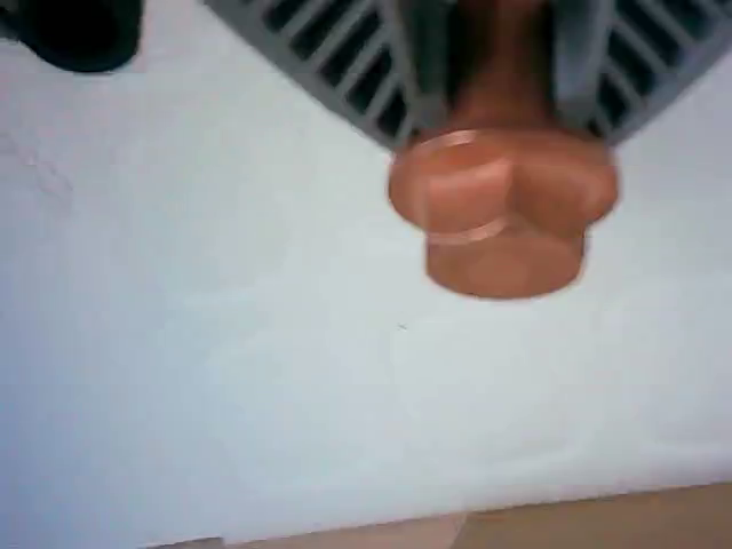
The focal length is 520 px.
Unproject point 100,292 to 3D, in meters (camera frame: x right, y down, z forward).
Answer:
(-0.128, 0.012, 0.263)

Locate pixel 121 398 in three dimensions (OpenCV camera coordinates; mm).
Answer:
(-112, 63, 252)

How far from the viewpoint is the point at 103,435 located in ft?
0.803

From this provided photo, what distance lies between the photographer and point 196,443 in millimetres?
253

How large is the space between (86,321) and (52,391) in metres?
0.035

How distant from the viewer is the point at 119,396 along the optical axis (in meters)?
0.252

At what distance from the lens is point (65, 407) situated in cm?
24.4

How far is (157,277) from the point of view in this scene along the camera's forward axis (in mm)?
274

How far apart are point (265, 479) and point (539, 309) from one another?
19.5 centimetres

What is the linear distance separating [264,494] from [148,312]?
0.108 m

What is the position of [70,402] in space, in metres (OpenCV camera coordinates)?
(-0.133, 0.063, 0.245)

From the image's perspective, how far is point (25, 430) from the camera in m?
0.237

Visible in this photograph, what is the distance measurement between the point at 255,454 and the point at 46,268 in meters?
0.139

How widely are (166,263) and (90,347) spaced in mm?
55

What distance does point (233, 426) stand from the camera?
0.261m

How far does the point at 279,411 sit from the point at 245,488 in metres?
0.040

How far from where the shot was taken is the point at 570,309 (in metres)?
0.339

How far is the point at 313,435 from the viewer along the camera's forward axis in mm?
270
